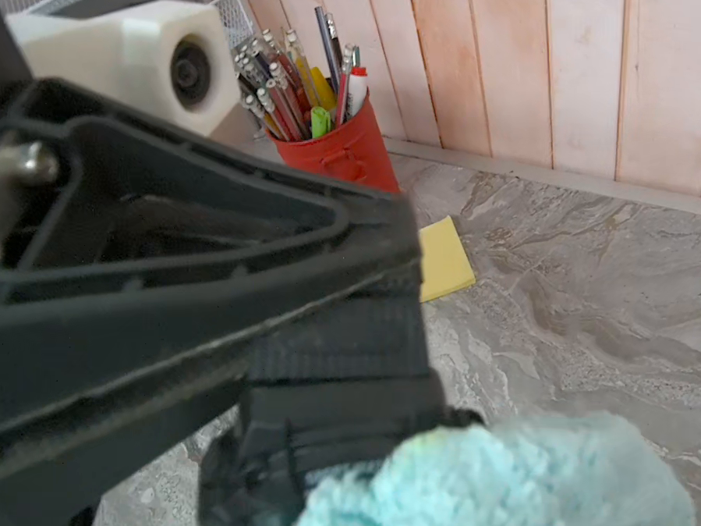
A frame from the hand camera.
Question: Report the depth value at the black watch at <270, 481>. Roughly is fine. Tell me briefly.
Answer: The camera is 9 cm from the black watch at <270, 481>.

Question: Measure the spot at <512, 155> to the black watch at <270, 481>, straight line. Roughly is fine. Tell me briefly.
Answer: I'd say 51 cm.

Question: What's the distance to the spot at <512, 155> from the camera position? Roughly is fine. Tell me briefly.
Answer: 54 cm from the camera.

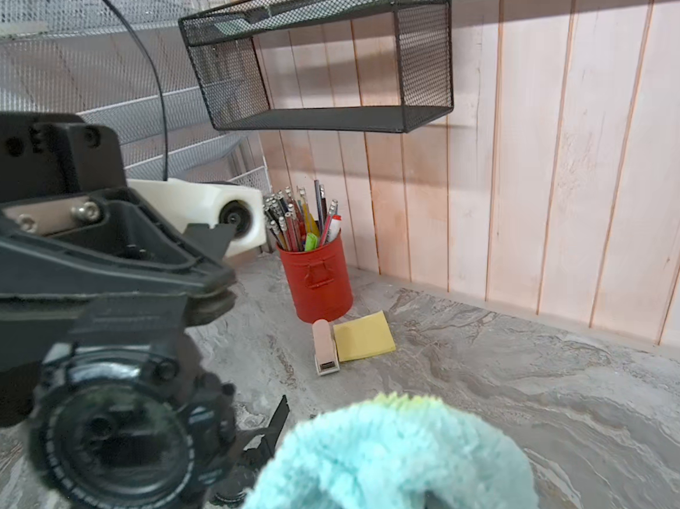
Question: Report the depth value at the watch at <135, 422>. Roughly is fine. Tell me briefly.
Answer: The camera is 11 cm from the watch at <135, 422>.

Question: Measure the spot at <455, 52> to the watch at <135, 422>, straight line. Roughly is fine. Tell me briefly.
Answer: I'd say 51 cm.

Question: What's the distance to the spot at <455, 52> from the camera position? Roughly is fine. Tell me briefly.
Answer: 49 cm from the camera.

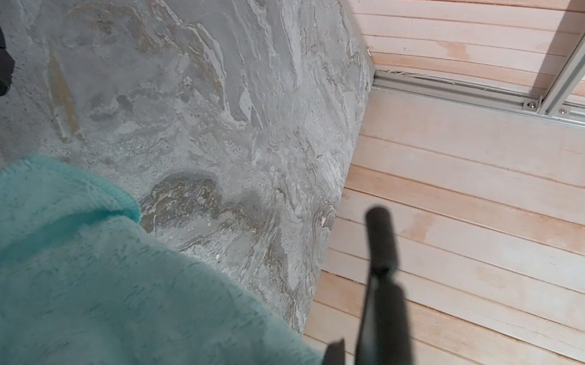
Question: Report the depth value at the spot at <496, 54>. Roughly is fine. Tell me briefly.
Answer: The camera is 59 cm from the spot at <496, 54>.

Question: Measure the spot at <344, 14> to the spot at <479, 243>, straight line. Roughly is fine. Tell me briefly.
Answer: I'd say 50 cm.

Question: What's the distance to the spot at <479, 243> from the camera position? Roughly is fine. Tell me briefly.
Answer: 71 cm from the camera.

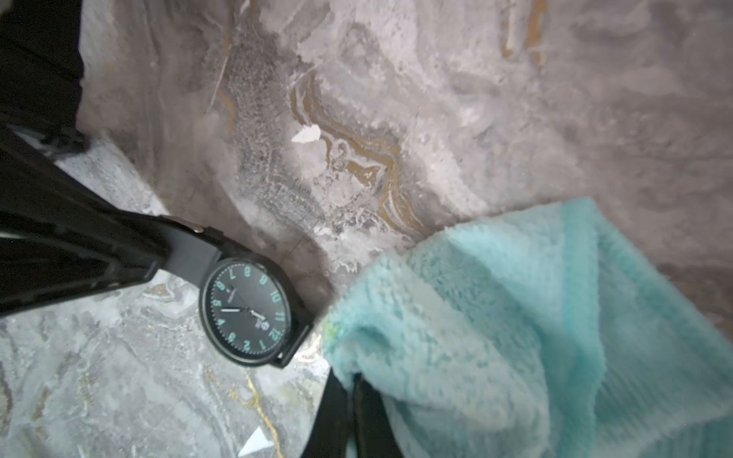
Question: Report the depth value at the spot at <597, 67>. Roughly is fine. Tell me briefly.
Answer: The camera is 8 cm from the spot at <597, 67>.

Question: Measure the spot at <98, 436> to the spot at <203, 216>, straight line. Roughly is fine. Tell me briefly.
Answer: I'd say 13 cm.

Question: What's the distance to the spot at <94, 369> from the camera position? Roughly is fine. Tell me briefly.
Answer: 14 cm from the camera.

